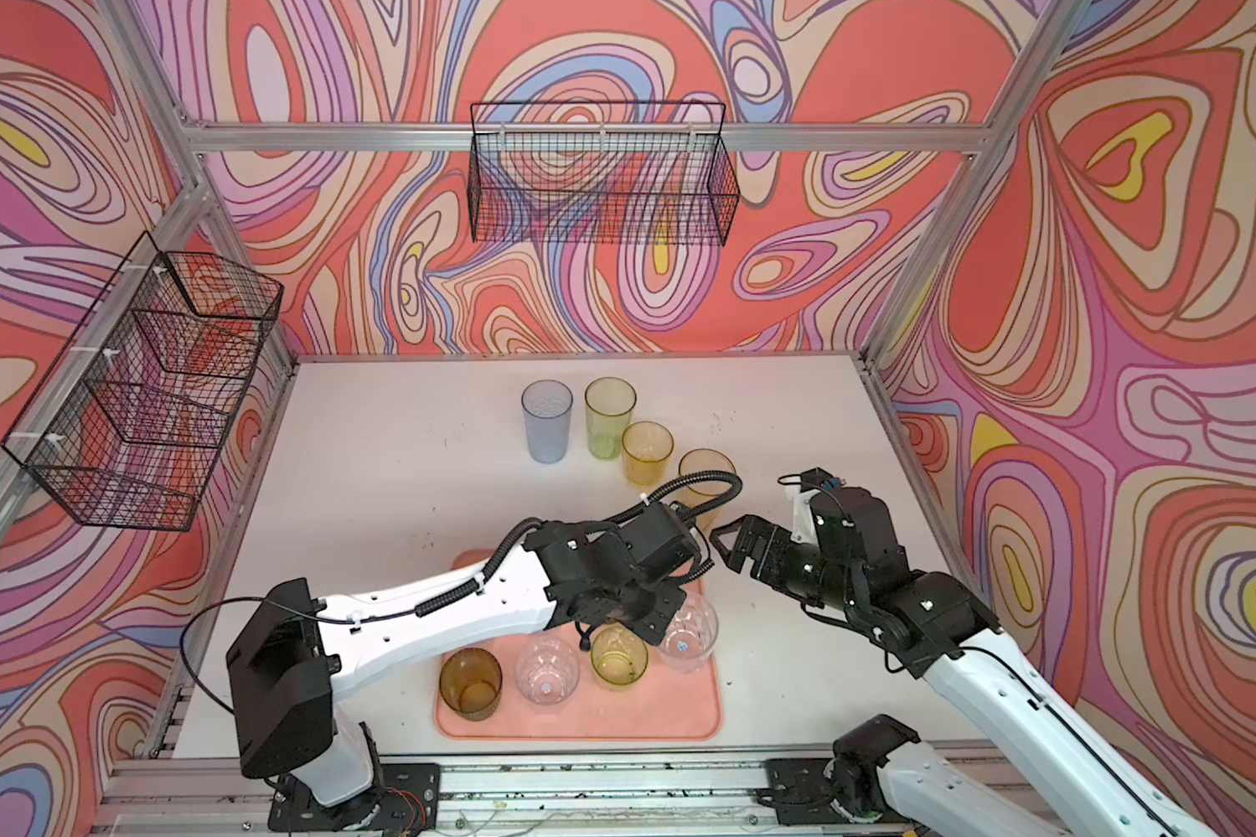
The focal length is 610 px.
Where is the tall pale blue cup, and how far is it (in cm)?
(546, 403), 104.3 cm
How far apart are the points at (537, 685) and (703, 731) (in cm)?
22.3
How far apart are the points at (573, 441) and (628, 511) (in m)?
0.51
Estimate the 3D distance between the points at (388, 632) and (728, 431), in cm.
81.7
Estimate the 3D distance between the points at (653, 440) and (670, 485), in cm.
46.3
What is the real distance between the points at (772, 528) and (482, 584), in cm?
36.1
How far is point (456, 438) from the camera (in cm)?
110.2
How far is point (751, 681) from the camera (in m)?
0.84
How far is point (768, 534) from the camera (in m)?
0.68
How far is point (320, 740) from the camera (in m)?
0.46
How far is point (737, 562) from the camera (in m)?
0.69
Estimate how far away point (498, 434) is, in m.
1.09
